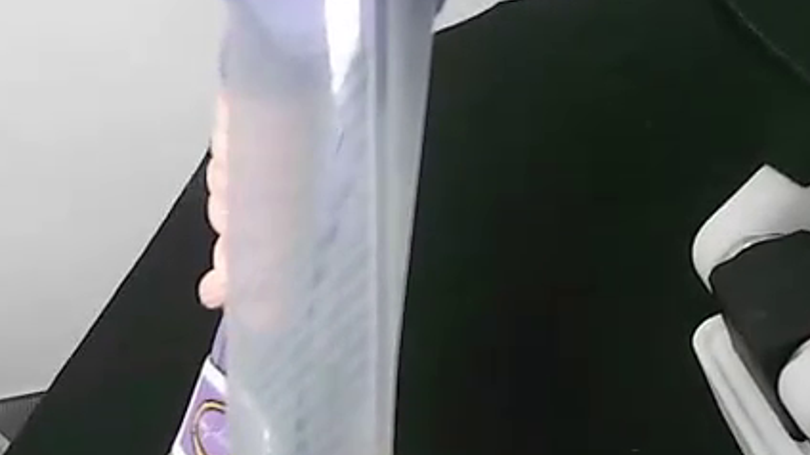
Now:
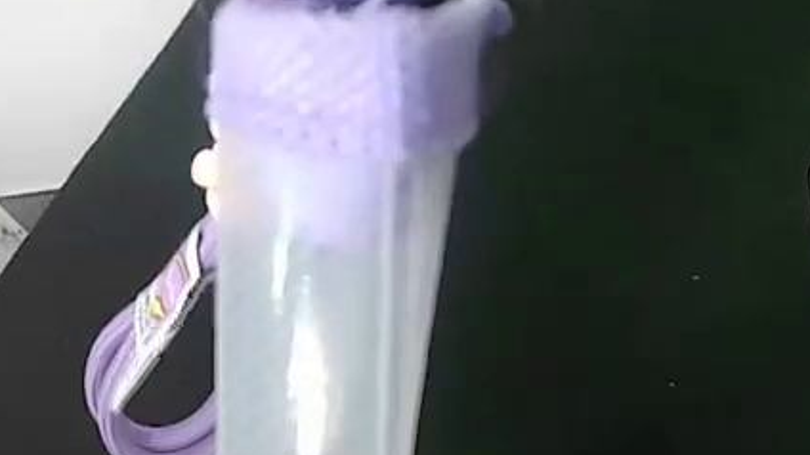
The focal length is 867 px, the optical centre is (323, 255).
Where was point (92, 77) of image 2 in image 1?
[73, 281]
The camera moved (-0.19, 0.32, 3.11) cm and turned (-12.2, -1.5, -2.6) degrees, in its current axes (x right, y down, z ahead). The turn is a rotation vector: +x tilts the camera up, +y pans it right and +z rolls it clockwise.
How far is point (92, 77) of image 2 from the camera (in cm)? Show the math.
In image 1: (73, 281)
Lens distortion: small
Corrected for the turn = (73, 281) rotated by (12.2, 1.5, 2.6) degrees = (97, 84)
Disparity in y = 84 - 77 = 7 px, too small to triangulate
Estimated depth ≈ 134.3 cm
